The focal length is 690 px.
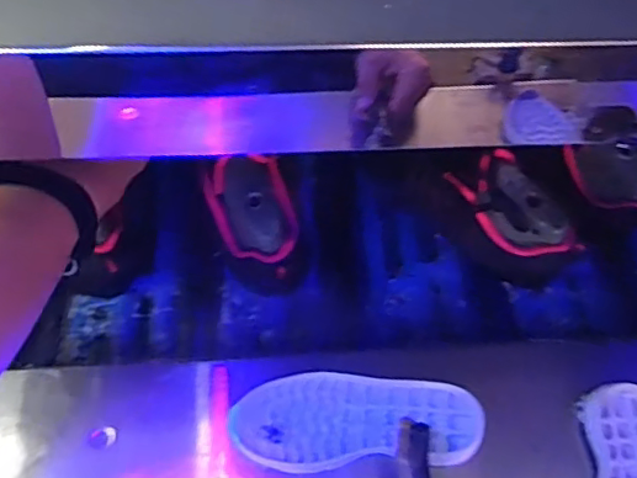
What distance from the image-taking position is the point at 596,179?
0.666 metres

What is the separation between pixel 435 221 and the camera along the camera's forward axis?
70.7 cm

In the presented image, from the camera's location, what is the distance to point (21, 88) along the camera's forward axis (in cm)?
43.7

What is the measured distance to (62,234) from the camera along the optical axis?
45.9 cm

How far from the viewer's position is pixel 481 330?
26.67 inches

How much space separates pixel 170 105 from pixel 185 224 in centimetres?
12.9

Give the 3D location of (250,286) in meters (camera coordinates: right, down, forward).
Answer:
(-0.065, 0.048, 0.688)

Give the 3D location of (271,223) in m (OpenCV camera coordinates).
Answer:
(-0.039, -0.013, 0.607)

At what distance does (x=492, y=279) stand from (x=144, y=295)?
343 millimetres

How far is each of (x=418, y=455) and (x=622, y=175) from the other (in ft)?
1.148

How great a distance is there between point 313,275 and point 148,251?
16.6cm

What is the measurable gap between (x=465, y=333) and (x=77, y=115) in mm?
443

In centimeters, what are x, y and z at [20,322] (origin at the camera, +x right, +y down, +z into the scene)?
(-17.2, 4.9, 41.1)

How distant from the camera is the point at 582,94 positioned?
73.8cm

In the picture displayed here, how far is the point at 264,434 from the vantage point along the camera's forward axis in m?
0.568

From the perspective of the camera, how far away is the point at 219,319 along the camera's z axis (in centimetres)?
66.9

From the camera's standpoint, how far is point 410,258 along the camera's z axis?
709 mm
